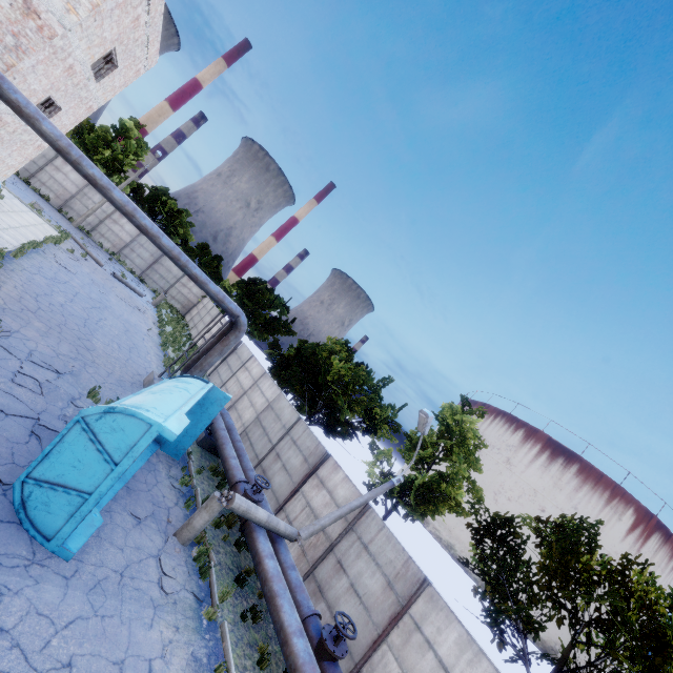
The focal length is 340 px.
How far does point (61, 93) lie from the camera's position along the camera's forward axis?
15047mm

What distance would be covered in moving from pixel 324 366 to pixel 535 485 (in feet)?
212

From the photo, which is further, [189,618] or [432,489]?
[432,489]

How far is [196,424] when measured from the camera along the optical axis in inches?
468

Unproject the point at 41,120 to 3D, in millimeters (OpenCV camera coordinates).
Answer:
(-9005, -6597, 10273)

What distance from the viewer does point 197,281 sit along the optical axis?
13812 mm

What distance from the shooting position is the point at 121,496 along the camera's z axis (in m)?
8.42

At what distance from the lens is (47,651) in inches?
190

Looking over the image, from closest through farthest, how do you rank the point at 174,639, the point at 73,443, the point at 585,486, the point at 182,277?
1. the point at 73,443
2. the point at 174,639
3. the point at 182,277
4. the point at 585,486

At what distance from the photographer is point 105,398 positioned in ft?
37.6

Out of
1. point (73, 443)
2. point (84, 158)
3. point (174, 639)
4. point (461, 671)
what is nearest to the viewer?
point (73, 443)

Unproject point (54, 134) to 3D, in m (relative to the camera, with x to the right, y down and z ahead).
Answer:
(-8.80, -6.31, 10.48)

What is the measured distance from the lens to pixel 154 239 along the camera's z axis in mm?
12625

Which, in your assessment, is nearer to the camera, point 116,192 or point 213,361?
point 116,192

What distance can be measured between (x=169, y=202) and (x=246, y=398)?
30611 millimetres

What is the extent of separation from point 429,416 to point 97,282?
22.8 m

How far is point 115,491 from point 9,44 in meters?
14.5

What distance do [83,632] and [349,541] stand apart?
7569mm

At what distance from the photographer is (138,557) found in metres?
7.36

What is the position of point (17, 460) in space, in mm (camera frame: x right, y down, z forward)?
(-6572, 2544, 6930)

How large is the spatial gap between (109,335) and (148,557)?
12296 mm

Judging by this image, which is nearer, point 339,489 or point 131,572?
point 131,572

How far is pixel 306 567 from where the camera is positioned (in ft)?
37.2
